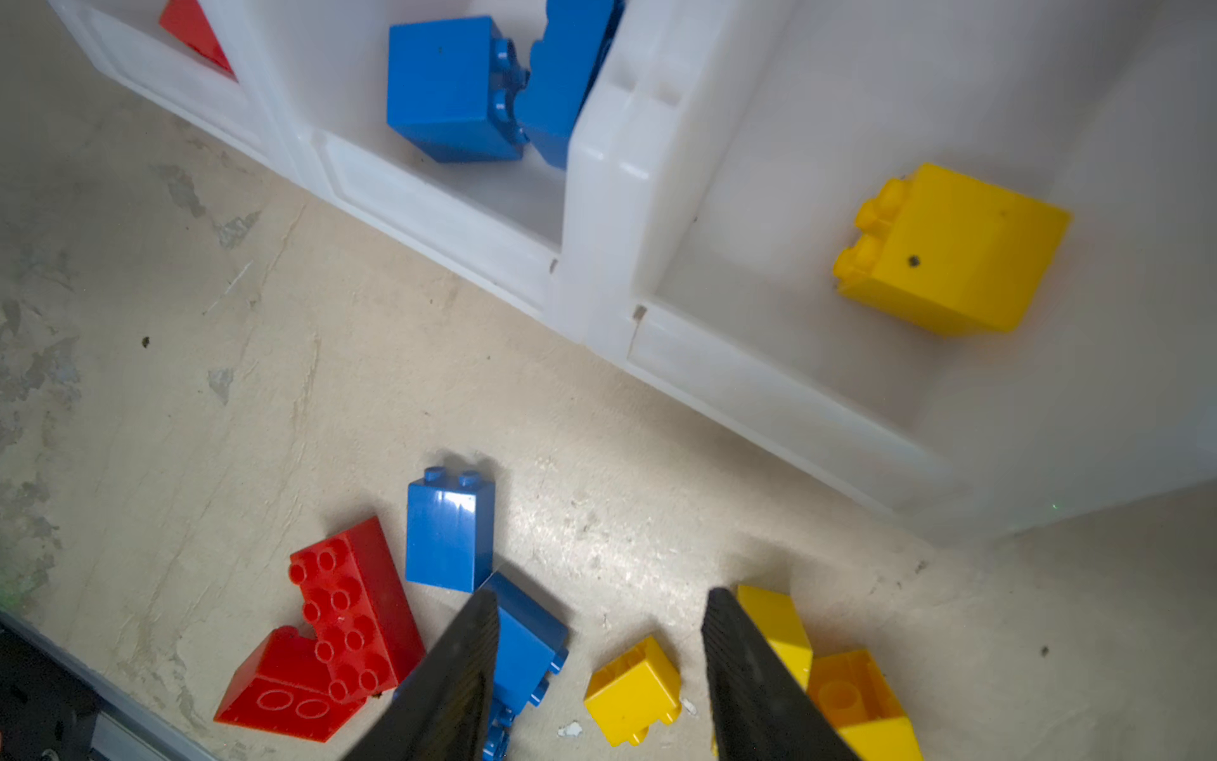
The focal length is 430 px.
Reading the objects left to right like words in a sentence, does the yellow lego at (948, 260) come after or before the small blue lego at (450, 516)?

after

Excluding the object nearer the right edge of the view, which one remains, the red lego at (344, 572) or the yellow lego at (948, 260)?

the red lego

If you slide a sheet of paper up over the printed photo from its bottom edge, which of the yellow lego at (948, 260) or the small blue lego at (450, 516) gets hidden first?

the small blue lego

If a depth map placed the red lego at (344, 572) at the distance where the yellow lego at (948, 260) really is, would the mapped distance for the red lego at (344, 572) be too low or too high?

too low

To drag a selection box from the center of the red lego at (344, 572) to the center of the yellow lego at (948, 260) in top-origin pixel coordinates, would the y displacement be negative or positive?

negative

